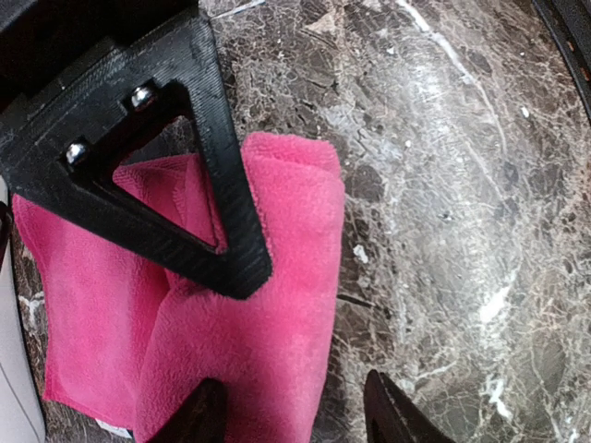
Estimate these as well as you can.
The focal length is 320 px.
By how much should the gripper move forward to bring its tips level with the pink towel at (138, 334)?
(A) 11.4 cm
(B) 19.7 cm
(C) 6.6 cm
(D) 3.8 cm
D
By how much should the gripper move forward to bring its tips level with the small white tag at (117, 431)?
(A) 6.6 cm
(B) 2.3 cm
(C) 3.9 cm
B
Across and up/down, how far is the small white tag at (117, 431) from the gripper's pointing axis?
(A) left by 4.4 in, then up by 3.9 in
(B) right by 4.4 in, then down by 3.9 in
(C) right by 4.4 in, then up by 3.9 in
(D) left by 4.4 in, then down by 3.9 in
D
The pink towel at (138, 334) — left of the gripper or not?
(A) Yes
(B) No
A
